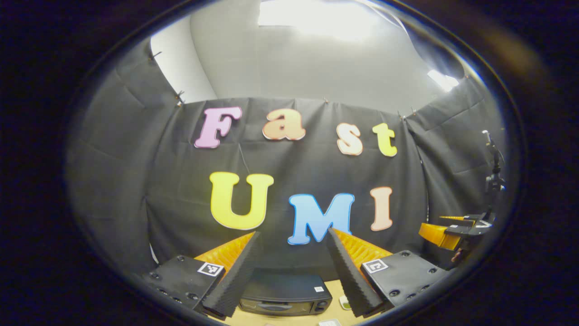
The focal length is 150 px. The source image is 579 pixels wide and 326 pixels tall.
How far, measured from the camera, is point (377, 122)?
0.994m

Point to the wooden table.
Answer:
[335, 290]

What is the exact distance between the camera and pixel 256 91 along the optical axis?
2.040 meters

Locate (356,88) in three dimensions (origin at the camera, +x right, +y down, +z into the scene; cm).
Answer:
(101.4, -133.7, 175.5)

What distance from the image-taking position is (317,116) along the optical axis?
3.029ft

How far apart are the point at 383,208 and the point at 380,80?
6.619ft

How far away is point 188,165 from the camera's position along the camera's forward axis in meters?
0.721

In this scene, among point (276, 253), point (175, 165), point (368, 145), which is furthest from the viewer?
point (368, 145)

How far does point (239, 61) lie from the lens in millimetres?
1385

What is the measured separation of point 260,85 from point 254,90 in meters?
0.159

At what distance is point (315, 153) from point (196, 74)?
2.024 metres

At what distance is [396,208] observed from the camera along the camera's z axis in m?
0.734

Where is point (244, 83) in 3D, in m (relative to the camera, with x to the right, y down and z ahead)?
(-0.719, -1.471, 1.869)

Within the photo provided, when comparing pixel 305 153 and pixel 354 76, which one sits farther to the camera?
pixel 354 76

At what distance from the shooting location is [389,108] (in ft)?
6.492

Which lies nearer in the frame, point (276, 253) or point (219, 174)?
point (276, 253)

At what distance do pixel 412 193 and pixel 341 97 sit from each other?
1.955 metres

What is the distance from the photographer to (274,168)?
778mm

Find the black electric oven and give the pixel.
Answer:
(285, 299)
